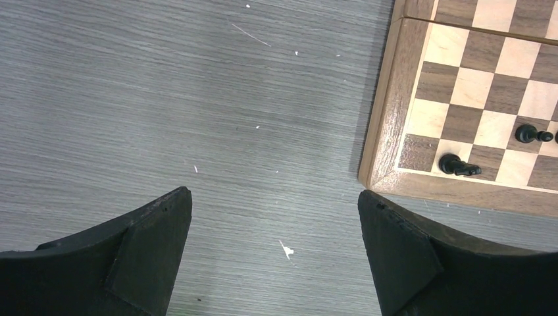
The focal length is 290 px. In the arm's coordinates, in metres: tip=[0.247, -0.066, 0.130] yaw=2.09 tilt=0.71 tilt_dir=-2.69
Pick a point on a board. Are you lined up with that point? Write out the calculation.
Board: pixel (468, 83)
Going straight down, the gripper lands at: (268, 158)
Offset right in the picture ≈ 0.164 m
Offset up in the picture ≈ 0.065 m
Picture right, in the arm's axes = (cos(yaw), sin(yaw)) = (cos(2.09), sin(2.09)) = (-0.496, 0.868)
Picture up, in the arm's axes = (-sin(yaw), cos(yaw)) = (-0.868, -0.496)
Move = offset right × picture right + offset up × picture up = 0.164 × (-0.496, 0.868) + 0.065 × (-0.868, -0.496) = (-0.138, 0.110) m
Goal = tip + move = (0.247, -0.066) + (-0.138, 0.110) = (0.109, 0.044) m
Distance to move = √((-0.138)² + 0.110²) = 0.176 m
Lined up (within 0.02 m)? 0.176 ≥ 0.02, so no
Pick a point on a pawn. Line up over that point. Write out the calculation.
Pawn: pixel (528, 134)
Going straight down, the gripper lands at: (268, 158)
Offset right in the picture ≈ 0.216 m
Offset up in the picture ≈ 0.024 m
Picture right, in the arm's axes = (cos(yaw), sin(yaw)) = (cos(2.09), sin(2.09)) = (-0.496, 0.868)
Picture up, in the arm's axes = (-sin(yaw), cos(yaw)) = (-0.868, -0.496)
Move = offset right × picture right + offset up × picture up = 0.216 × (-0.496, 0.868) + 0.024 × (-0.868, -0.496) = (-0.128, 0.176) m
Goal = tip + move = (0.247, -0.066) + (-0.128, 0.176) = (0.119, 0.110) m
Distance to move = √((-0.128)² + 0.176²) = 0.218 m
Lined up before moving (within 0.02 m)? 0.218 ≥ 0.02, so no
